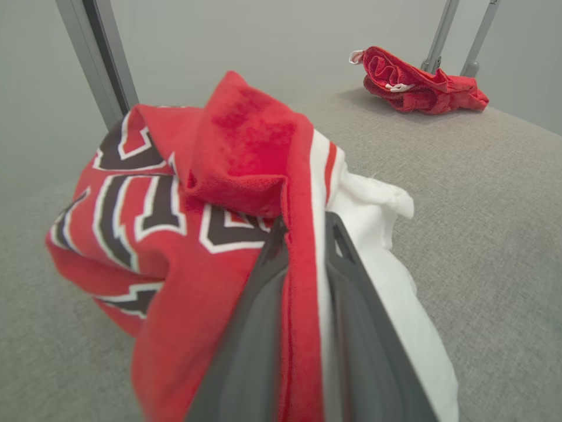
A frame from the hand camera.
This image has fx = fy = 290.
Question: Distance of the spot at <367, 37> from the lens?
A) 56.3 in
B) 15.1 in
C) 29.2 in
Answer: C

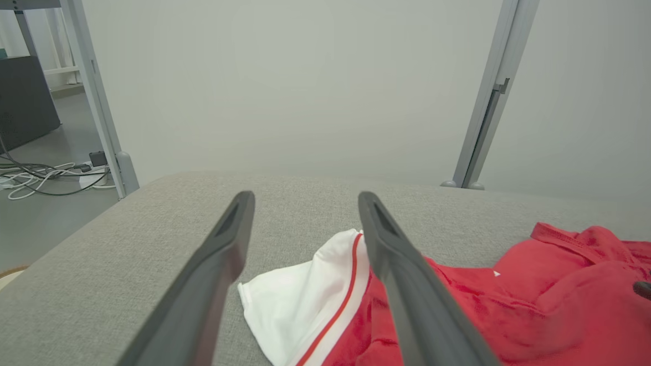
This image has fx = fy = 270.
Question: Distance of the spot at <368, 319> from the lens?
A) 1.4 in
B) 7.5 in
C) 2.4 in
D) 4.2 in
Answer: B

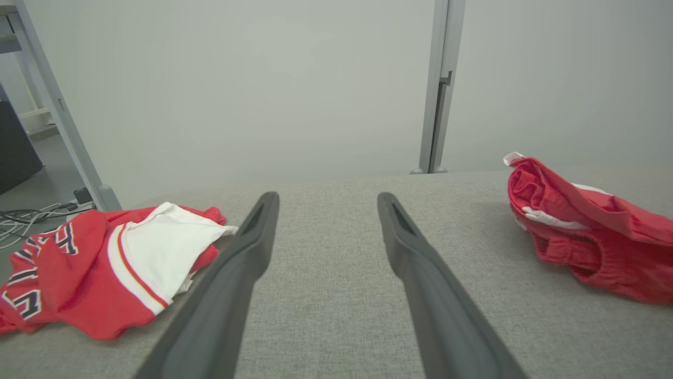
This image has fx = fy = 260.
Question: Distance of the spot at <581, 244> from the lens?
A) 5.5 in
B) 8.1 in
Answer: B

